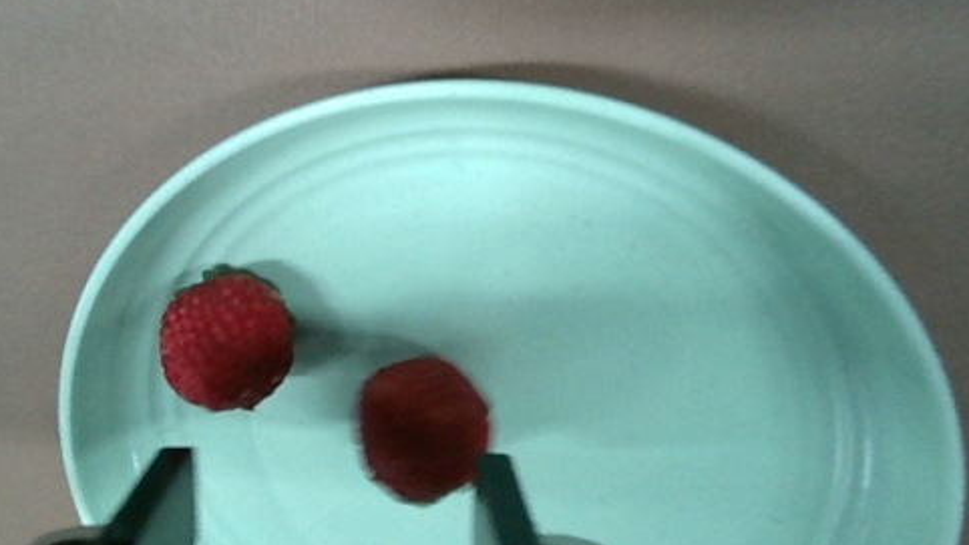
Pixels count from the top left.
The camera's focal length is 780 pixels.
Prompt: Across and up/down, how far is the red strawberry near (x=423, y=415) from where the TCP is pointing? In mm, please.
Response: right 19 and up 19

Prompt: Does reaching the mint-green plate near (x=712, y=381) mean moving the hand left or right?
Response: right

Prompt: in gripper frame, up/down to the mint-green plate? In mm, please.
Response: up 26

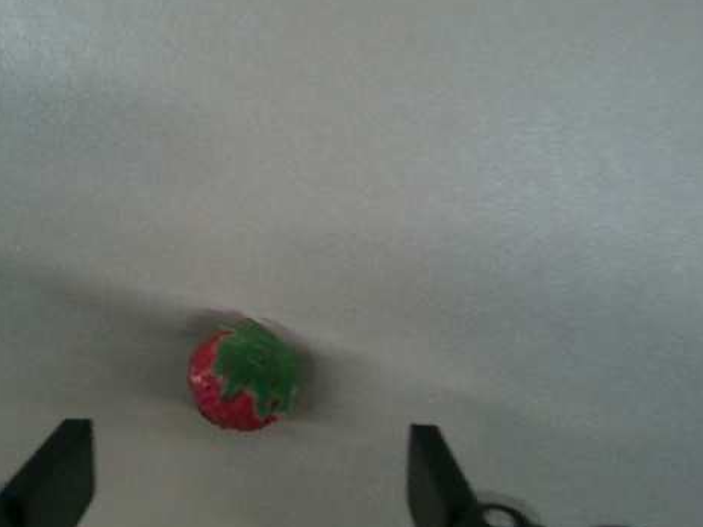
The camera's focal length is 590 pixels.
Prompt: Across and up/down, how far is the strawberry from where the TCP is pointing? In mm, please.
Response: left 2 and up 26

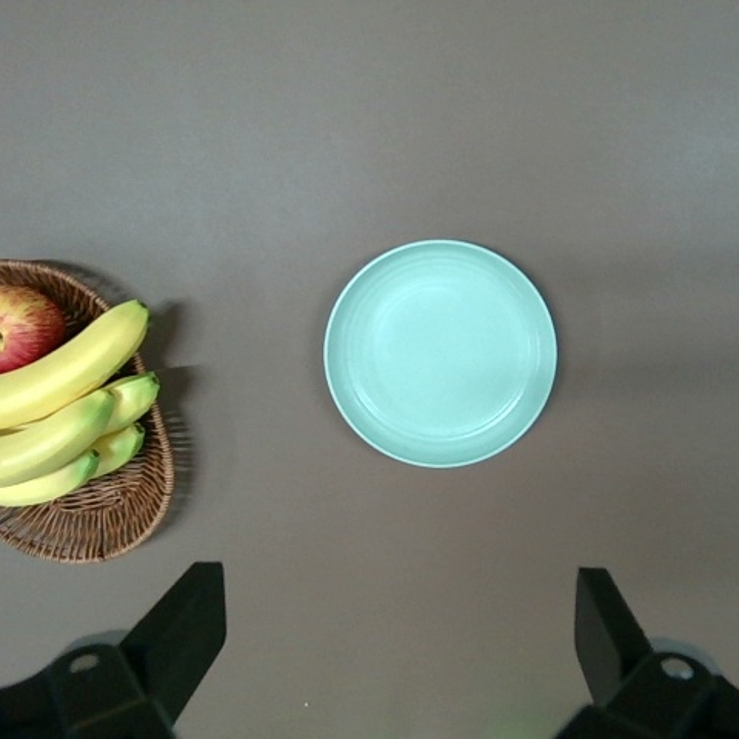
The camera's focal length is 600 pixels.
Prompt: Across and up/down, how far is the mint-green plate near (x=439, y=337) from where the TCP is pointing? In mm, please.
Response: right 10 and up 64

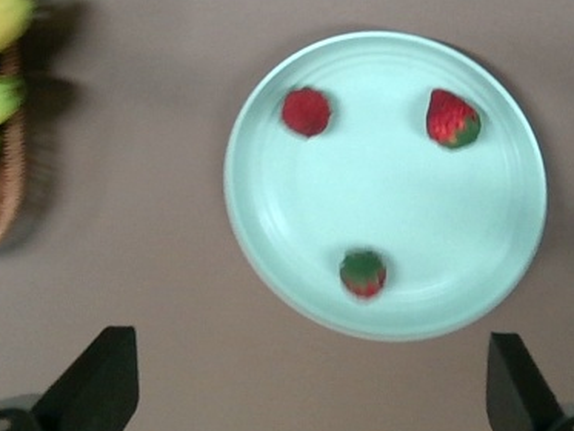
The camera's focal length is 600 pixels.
Prompt: Across and up/down, how far is the red strawberry near (x=450, y=119) from where the TCP is pointing? In mm, please.
Response: right 67 and up 59

